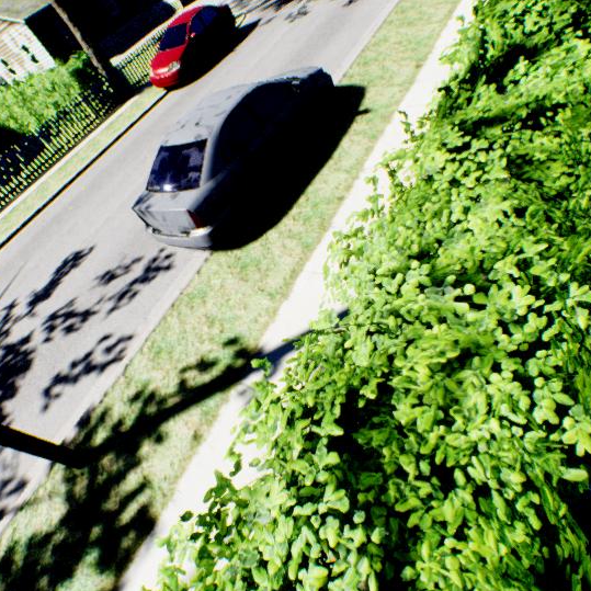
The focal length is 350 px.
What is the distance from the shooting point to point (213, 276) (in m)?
5.60

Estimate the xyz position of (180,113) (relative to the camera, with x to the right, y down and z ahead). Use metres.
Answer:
(-3.99, -6.27, 11.98)

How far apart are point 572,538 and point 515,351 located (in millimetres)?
1135

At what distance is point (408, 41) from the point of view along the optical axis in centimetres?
826

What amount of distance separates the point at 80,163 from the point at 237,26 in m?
10.3

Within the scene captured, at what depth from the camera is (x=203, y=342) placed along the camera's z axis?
4784mm

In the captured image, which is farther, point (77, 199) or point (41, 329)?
point (77, 199)

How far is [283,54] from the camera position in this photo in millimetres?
11593

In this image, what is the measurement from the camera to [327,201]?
569 centimetres

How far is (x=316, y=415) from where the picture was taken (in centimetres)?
145

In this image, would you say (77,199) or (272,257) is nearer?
(272,257)

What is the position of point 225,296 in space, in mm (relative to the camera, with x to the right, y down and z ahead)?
(-1056, 17, 5198)

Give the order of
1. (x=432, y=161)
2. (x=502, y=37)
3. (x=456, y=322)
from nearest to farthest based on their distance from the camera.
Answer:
(x=456, y=322) → (x=432, y=161) → (x=502, y=37)

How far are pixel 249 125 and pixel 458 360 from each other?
538cm

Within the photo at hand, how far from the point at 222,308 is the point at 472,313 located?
3.93 meters

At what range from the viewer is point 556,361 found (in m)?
1.52

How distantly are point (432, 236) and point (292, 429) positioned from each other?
4.44 feet

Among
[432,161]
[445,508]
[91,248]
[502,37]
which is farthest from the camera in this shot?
[91,248]

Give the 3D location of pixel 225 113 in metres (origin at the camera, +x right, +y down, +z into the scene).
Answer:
(-1.12, -2.89, 5.55)

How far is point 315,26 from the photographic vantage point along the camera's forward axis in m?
12.1

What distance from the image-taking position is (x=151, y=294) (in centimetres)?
613

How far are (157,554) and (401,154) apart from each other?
4131 mm

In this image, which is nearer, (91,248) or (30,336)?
(30,336)
